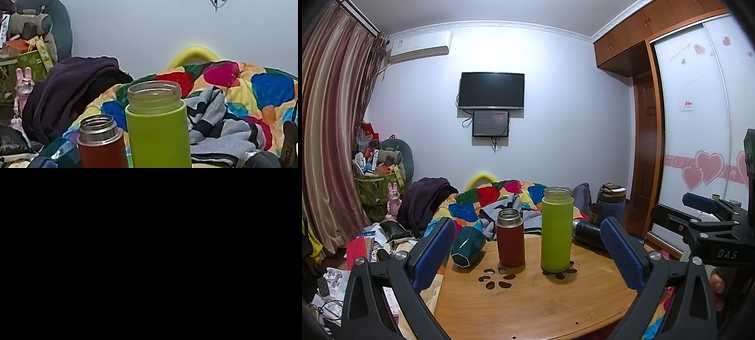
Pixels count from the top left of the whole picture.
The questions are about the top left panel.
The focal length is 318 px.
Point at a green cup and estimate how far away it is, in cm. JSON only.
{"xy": [162, 162], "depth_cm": 30.4}
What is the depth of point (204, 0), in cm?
197.6
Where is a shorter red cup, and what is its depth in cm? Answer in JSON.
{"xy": [105, 165], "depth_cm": 36.7}
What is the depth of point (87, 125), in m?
0.37
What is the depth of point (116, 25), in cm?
209.9
